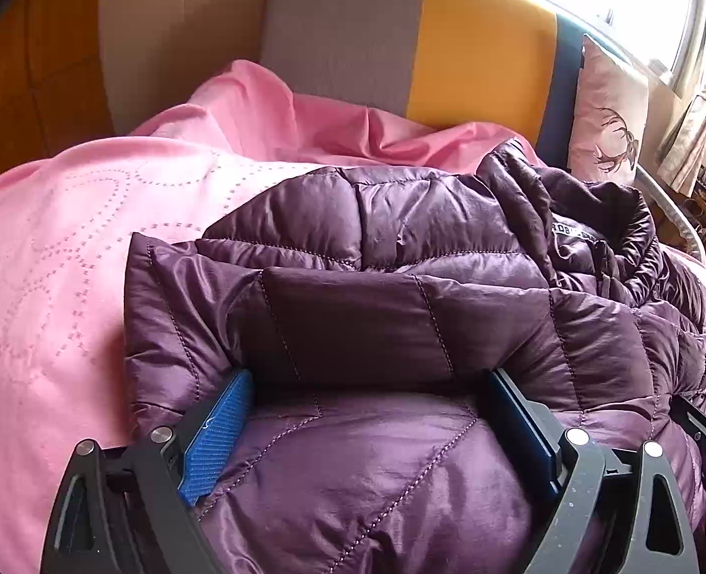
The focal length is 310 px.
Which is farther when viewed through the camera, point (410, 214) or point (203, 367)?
point (410, 214)

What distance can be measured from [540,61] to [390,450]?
3.079ft

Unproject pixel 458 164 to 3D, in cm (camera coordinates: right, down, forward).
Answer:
(22.6, -26.9, 60.9)

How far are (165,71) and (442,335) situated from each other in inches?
49.59

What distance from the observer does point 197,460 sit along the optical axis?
2.56 inches

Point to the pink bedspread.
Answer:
(60, 268)

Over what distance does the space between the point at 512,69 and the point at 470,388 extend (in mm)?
846

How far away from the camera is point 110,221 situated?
165mm

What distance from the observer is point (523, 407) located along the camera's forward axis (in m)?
0.08

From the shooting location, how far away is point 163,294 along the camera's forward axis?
0.324 ft

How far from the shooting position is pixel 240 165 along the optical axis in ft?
0.72

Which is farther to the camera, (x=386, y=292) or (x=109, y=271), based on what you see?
(x=109, y=271)

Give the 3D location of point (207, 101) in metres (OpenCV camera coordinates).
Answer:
(-0.257, -0.322, 0.425)

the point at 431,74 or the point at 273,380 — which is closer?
the point at 273,380

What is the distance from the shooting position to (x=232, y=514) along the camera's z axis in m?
0.06

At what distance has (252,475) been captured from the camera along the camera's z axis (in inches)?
2.94

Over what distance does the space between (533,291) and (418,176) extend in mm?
94

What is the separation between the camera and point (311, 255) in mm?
123
